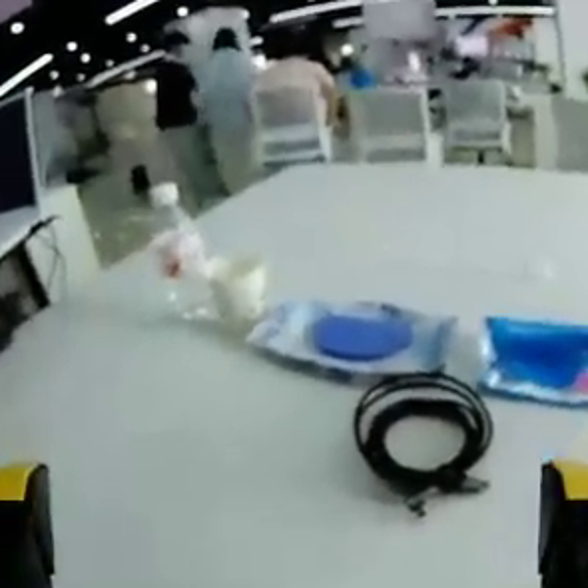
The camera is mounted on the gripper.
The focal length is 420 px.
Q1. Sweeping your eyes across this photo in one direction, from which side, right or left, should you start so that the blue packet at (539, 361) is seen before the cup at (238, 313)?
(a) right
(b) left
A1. (a) right

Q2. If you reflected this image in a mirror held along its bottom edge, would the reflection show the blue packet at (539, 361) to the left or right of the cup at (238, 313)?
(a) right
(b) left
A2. (a) right

